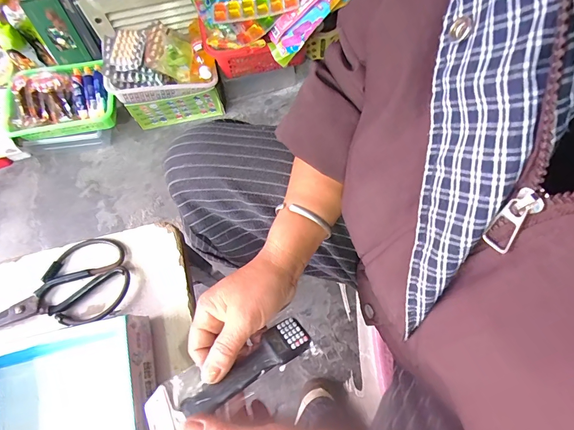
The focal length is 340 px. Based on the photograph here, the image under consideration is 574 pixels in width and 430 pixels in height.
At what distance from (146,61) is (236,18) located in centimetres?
24.3

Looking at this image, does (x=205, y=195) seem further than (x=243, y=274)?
Yes

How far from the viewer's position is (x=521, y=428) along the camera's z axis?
155 mm

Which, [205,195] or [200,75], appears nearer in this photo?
[205,195]

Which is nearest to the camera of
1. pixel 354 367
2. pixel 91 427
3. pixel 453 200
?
pixel 453 200

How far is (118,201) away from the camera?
0.895 meters

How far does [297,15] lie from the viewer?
30.75 inches

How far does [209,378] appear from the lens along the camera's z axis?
27.6 cm

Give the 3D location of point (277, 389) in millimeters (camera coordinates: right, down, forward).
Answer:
(-19, 366, 715)

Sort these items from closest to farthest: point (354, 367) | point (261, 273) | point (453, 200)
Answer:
1. point (453, 200)
2. point (261, 273)
3. point (354, 367)

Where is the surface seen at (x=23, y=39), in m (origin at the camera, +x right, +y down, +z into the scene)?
(-0.621, -0.414, 0.802)

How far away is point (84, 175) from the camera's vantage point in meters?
0.938

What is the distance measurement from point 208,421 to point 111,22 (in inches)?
37.29

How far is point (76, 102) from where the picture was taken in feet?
2.835

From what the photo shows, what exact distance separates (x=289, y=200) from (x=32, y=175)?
0.922m

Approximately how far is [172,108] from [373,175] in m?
0.823

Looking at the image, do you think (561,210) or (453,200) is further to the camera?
(453,200)

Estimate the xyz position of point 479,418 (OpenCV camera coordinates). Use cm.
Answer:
(10.0, 10.6, 17.8)

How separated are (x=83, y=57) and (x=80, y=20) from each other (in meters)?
0.088

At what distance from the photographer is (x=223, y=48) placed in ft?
2.672

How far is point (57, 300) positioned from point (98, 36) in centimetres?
75.3

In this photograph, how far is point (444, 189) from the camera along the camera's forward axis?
0.542 ft

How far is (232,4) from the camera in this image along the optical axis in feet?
2.611
